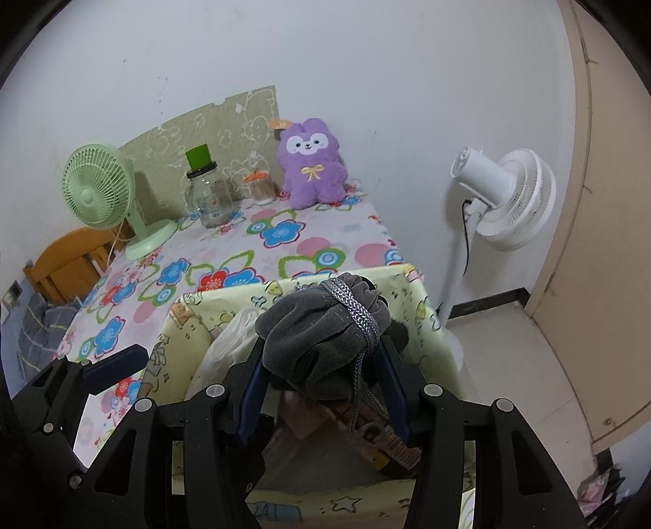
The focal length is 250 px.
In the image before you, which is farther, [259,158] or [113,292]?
[259,158]

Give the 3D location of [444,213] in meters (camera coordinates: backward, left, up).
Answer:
(-0.705, -0.380, 0.208)

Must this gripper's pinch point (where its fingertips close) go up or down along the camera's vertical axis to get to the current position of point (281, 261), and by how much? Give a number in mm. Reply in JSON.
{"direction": "up", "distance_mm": 63}

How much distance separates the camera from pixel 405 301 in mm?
173

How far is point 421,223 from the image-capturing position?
0.726 metres

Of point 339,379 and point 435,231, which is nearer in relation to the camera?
point 339,379

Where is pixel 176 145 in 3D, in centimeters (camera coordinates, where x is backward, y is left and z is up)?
(-50.9, 38.7, 35.2)

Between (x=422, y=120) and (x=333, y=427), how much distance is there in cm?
68.5

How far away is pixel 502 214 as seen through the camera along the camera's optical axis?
0.471 metres

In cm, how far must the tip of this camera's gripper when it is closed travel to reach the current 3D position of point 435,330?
6.3

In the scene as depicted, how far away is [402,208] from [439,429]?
0.712m

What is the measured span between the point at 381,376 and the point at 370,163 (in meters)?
0.619

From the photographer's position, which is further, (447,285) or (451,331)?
(451,331)

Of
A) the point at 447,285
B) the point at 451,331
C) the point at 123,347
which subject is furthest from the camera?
the point at 451,331

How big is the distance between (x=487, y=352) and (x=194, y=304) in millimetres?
1148

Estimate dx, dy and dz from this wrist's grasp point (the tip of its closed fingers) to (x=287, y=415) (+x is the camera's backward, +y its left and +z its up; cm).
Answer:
(-3.5, 2.8, -6.4)

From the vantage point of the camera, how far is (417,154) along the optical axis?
58.6 cm

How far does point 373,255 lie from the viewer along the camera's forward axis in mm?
354

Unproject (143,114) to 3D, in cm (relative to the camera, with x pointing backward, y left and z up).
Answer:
(-42.7, 48.2, 43.8)

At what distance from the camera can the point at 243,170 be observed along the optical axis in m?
0.585

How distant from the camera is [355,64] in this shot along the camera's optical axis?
429 millimetres

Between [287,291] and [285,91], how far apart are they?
1.761 feet

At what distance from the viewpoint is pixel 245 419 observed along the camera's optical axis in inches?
2.70

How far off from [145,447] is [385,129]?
687 mm

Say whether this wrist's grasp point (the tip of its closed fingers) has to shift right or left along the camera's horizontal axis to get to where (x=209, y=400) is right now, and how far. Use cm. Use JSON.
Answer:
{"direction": "left", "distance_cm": 3.9}

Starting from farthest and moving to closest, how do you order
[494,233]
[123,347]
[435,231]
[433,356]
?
[435,231]
[494,233]
[123,347]
[433,356]

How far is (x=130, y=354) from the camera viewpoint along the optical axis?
0.124 meters
